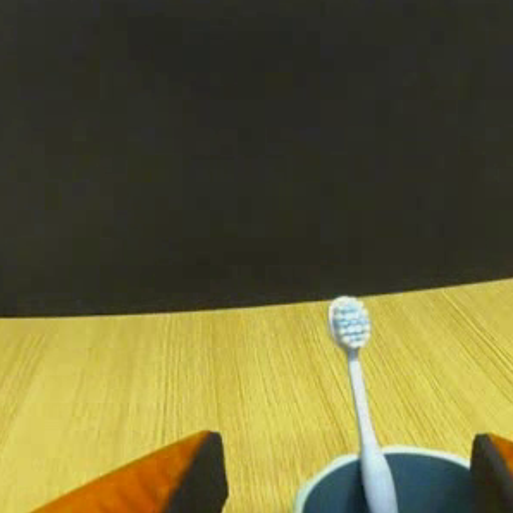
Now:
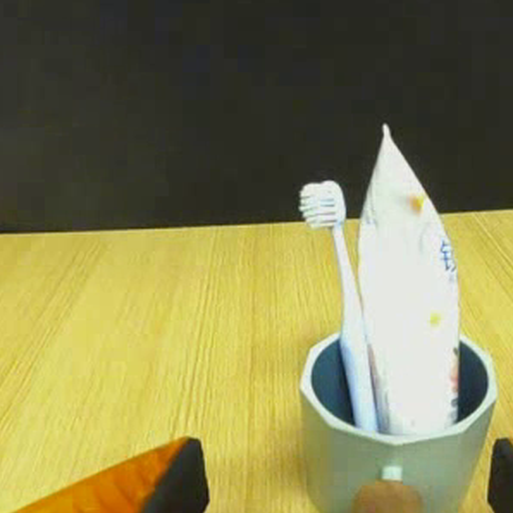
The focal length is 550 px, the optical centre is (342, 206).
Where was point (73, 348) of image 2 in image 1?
[25, 456]
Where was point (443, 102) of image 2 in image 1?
[407, 176]
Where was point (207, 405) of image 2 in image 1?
out of view
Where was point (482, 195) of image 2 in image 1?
[451, 270]
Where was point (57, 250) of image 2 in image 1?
out of view
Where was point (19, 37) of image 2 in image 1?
out of view
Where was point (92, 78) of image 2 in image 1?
[29, 151]
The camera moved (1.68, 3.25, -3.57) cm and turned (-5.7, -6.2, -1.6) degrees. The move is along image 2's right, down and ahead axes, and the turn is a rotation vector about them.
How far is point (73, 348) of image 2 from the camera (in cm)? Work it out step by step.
Match in image 1: (25, 456)
Lens distortion: too large to triangulate
Estimated depth ≈ 35.5 cm
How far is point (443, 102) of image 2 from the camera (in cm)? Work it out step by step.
Match in image 1: (407, 176)
Lens distortion: too large to triangulate
Estimated depth ≈ 49.1 cm
